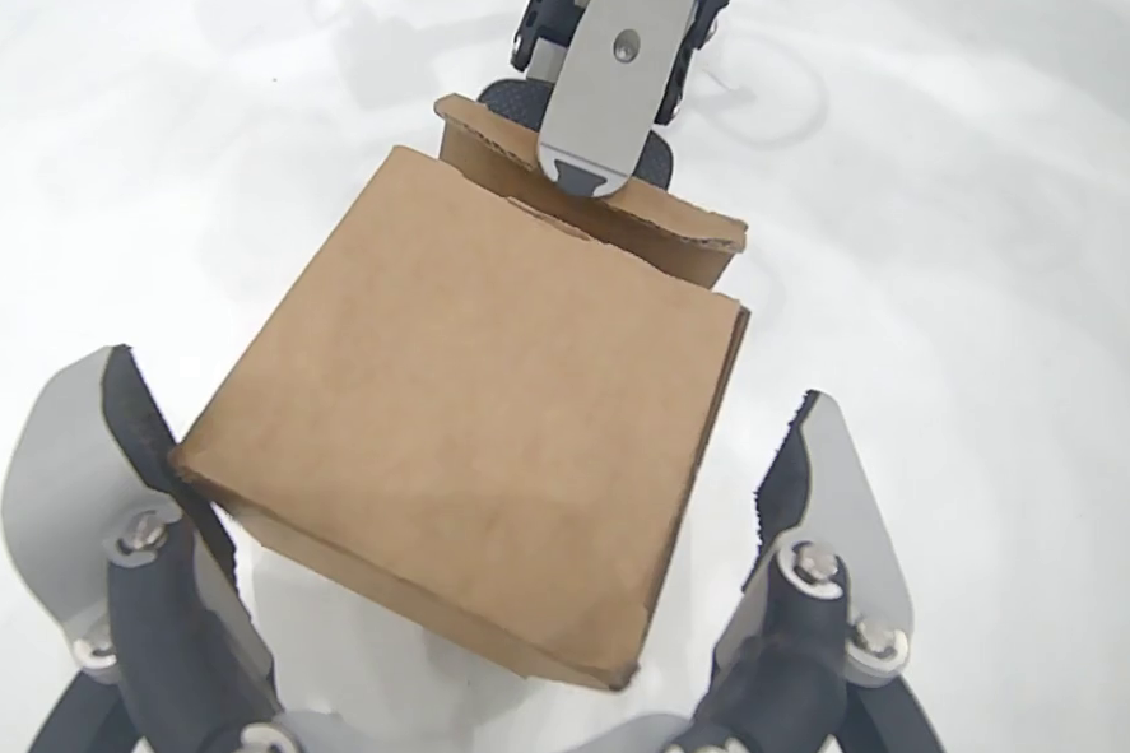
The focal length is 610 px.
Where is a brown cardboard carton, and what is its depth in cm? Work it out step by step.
Pixel: (472, 414)
Edge pixels: (288, 294), (693, 477)
Apparent size = sqrt((693 - 288)^2 + (477 - 294)^2) = 444 px
Physical size ≈ 8.0 cm
Depth = focal length * physical size / apparent size = 610 * 8.0 / 444 = 11.0 cm
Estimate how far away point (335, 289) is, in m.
0.114
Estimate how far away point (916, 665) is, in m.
0.177
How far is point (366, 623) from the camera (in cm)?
16.3
